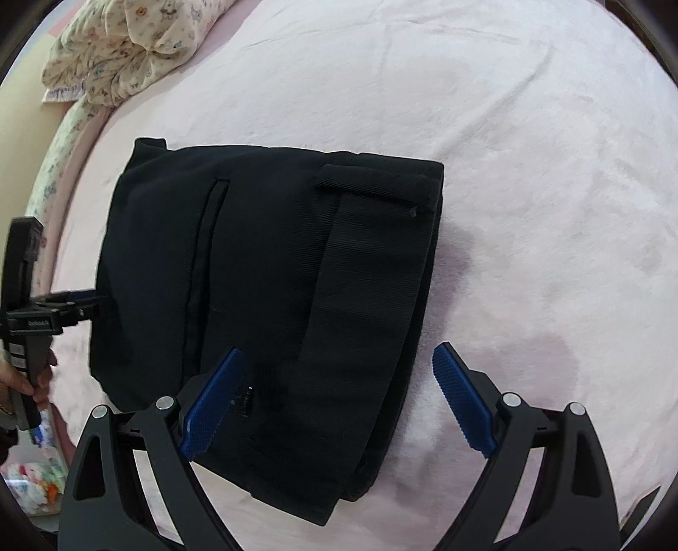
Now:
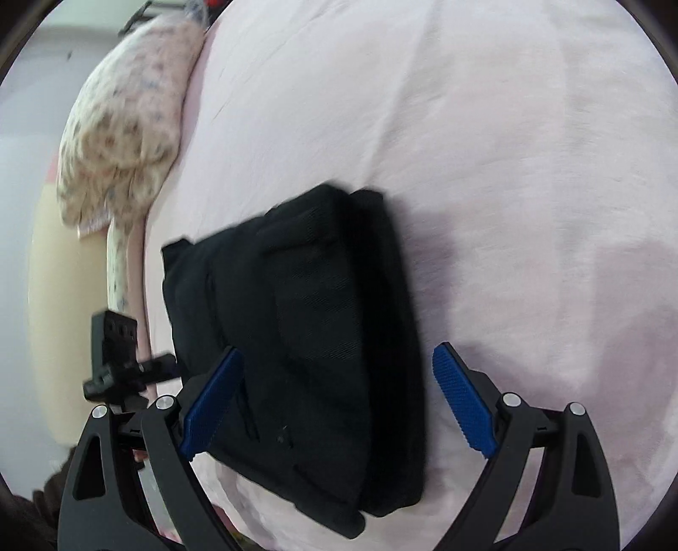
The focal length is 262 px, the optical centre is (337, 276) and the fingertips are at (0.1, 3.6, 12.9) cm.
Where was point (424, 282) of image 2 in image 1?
[435, 281]
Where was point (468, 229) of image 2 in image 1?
[484, 254]
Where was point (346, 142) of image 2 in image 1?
[403, 137]
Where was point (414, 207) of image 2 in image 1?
[448, 218]
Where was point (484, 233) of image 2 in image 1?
[495, 262]
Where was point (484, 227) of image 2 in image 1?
[497, 258]
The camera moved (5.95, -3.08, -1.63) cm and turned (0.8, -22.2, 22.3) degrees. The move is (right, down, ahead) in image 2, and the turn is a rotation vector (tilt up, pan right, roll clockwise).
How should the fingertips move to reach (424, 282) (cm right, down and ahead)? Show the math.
Match in image 1: (435, 281)
Lens distortion: small
With the camera's turn undone = (435, 281) rotated by (-0.8, 22.2, -22.3) degrees = (569, 216)
Shift in x = 569 - 424 = 145 px
Pixels from centre = 569 - 337 = 232 px
Depth = (focal length * move right - pixels from centre * move ahead) / shift = (262 * 5.95 - 232 * (-1.63)) / 145 = (1558.9 - (-378.16)) / 145 = 1937.06 / 145 = 13.4 cm
Right of the camera: about 4.6 cm
Down from the camera: about 0.3 cm
Offset = (right, down, depth) - fingertips = (4.6, 0.3, 13.4) - (0.1, 3.6, 12.9) = (4.5, -3.3, 0.5) cm
Would the fingertips close on that exact spot? no
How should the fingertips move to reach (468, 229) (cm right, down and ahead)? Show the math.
Match in image 1: (484, 254)
Lens distortion: too large to triangulate
Estimated depth: about 11.5 cm
Right of the camera: about 6.4 cm
Down from the camera: about -2.2 cm
Offset = (right, down, depth) - fingertips = (6.4, -2.2, 11.5) - (0.1, 3.6, 12.9) = (6.3, -5.8, -1.4) cm
Would the fingertips close on that exact spot? no
